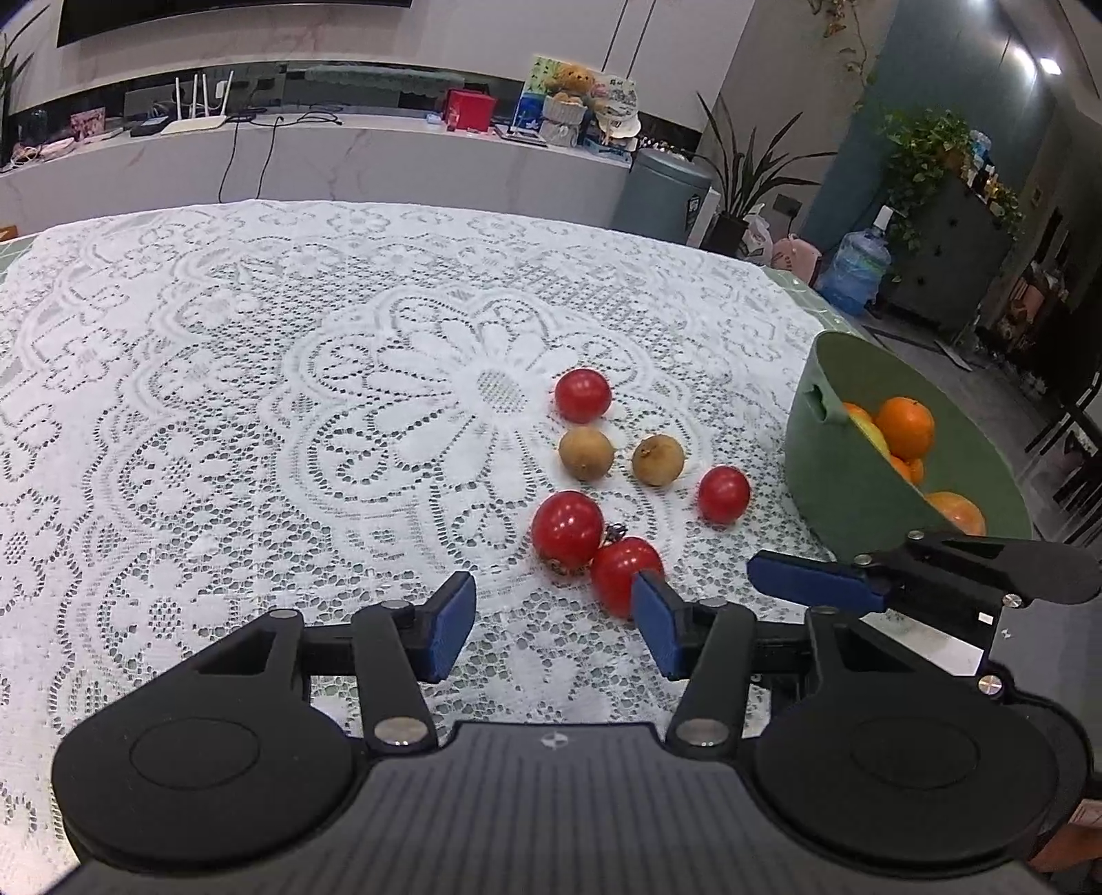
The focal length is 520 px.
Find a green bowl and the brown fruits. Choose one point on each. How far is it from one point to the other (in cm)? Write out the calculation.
Green bowl: pixel (827, 476), depth ≈ 24.4 cm
Brown fruits: pixel (586, 453), depth ≈ 24.4 cm
Difference across the image ≈ 12.9 cm
Depth difference = 24.4 - 24.4 = 0.0 cm
Total distance = √(difference across the image² + depth difference²) = √(12.9² + 0.0²) = 12.9 cm
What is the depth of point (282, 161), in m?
1.129
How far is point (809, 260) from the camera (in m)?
1.907
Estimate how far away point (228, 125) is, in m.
1.013
